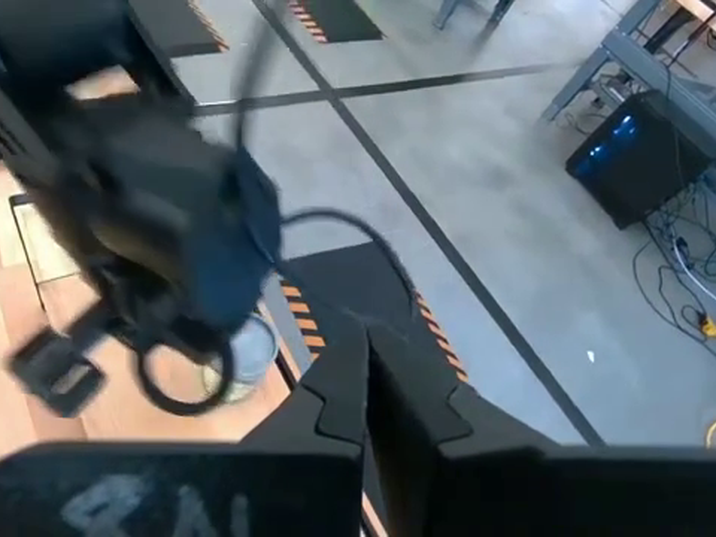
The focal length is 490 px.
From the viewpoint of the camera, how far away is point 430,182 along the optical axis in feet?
7.543

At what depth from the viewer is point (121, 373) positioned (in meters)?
0.459

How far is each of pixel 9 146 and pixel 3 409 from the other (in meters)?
0.386

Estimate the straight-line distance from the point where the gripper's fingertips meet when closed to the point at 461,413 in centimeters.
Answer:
4.5

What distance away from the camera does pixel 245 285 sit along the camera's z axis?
220 mm

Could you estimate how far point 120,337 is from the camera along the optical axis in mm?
293

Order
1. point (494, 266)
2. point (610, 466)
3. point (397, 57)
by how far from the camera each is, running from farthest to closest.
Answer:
point (397, 57) > point (494, 266) > point (610, 466)

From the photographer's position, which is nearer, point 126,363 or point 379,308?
point 126,363

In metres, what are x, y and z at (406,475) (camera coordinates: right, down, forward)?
(0.007, 0.030, 0.072)

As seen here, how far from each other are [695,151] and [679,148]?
0.065 metres

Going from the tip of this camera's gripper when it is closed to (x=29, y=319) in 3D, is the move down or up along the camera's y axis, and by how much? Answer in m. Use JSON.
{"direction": "down", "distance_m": 0.039}

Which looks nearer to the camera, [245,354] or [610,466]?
[610,466]

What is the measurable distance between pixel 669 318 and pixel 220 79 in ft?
7.784

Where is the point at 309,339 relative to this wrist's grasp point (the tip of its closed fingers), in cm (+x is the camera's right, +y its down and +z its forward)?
(-16.0, 21.2, 145.5)

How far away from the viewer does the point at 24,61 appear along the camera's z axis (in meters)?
0.162

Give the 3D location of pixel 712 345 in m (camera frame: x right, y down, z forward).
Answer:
(1.633, 0.357, 2.389)

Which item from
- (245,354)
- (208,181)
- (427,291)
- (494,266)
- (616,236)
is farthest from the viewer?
(616,236)

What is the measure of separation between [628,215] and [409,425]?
115.80 inches

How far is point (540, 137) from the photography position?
290.3 centimetres

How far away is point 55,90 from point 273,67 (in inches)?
93.83

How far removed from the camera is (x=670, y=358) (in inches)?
87.84

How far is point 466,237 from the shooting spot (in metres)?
2.167

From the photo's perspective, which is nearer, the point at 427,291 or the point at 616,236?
the point at 427,291

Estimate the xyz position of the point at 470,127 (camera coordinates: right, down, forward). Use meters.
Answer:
(0.607, -0.769, 2.698)

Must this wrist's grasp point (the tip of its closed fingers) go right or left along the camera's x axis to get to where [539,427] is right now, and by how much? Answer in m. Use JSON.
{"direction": "right", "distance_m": 0.631}

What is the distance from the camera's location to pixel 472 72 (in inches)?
120.40

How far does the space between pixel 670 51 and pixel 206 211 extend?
140.39 inches
